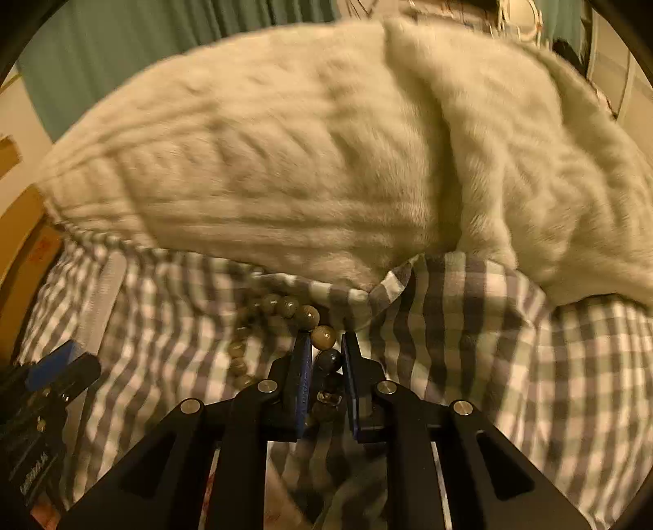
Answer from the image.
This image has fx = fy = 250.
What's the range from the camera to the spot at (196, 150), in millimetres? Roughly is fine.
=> Around 110 millimetres.
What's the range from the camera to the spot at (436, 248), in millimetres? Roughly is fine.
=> Around 100 millimetres.
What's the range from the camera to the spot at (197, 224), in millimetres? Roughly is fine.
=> Around 125 millimetres.
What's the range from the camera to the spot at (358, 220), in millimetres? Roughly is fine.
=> Around 107 millimetres.
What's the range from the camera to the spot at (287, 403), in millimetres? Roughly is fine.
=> Around 72 millimetres.
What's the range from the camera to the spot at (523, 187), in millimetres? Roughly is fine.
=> Around 81 millimetres.
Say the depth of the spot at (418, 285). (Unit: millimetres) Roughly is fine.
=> Around 107 millimetres.
